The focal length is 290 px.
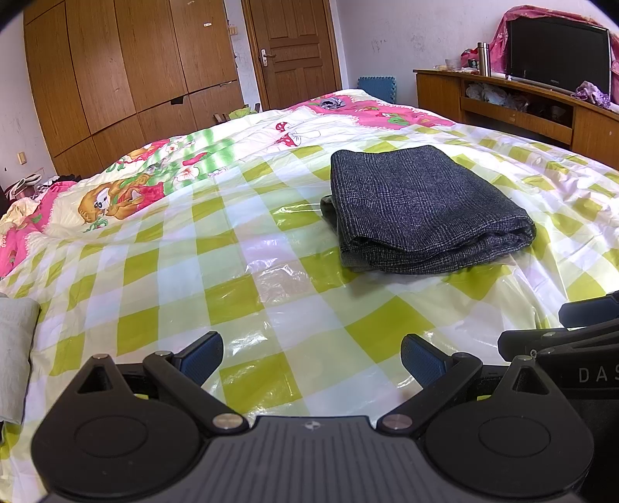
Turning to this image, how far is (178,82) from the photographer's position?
1.65m

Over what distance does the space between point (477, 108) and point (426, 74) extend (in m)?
0.40

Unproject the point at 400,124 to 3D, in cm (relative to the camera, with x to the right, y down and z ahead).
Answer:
(25.9, -41.5, 73.5)

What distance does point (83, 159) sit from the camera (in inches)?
63.41

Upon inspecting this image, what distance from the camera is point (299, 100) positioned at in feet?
8.49

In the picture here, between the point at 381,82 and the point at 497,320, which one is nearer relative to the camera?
the point at 497,320

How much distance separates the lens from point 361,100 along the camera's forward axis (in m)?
1.11

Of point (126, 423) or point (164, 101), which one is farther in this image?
point (164, 101)

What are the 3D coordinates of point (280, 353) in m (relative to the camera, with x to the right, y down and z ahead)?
(-0.024, 0.069, 0.222)

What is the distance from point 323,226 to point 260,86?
8.747 feet

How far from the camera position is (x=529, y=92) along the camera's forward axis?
2.488 feet

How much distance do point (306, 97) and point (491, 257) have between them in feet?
9.57

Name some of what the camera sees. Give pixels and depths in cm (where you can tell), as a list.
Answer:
- door (294, 50): 225.4 cm
- cartoon quilt (128, 194): 60.1 cm
- grey cloth (14, 356)
- dark grey checked pants (422, 209): 30.5 cm
- shiny green-and-white checked plastic sheet (232, 294): 28.4 cm
- wooden TV cabinet (542, 112)

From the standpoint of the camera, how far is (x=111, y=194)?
24.51 inches

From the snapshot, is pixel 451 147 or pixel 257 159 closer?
pixel 451 147

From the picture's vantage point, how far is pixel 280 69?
232.5cm

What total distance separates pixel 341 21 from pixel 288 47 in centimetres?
66.8

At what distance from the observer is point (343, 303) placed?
0.27 m
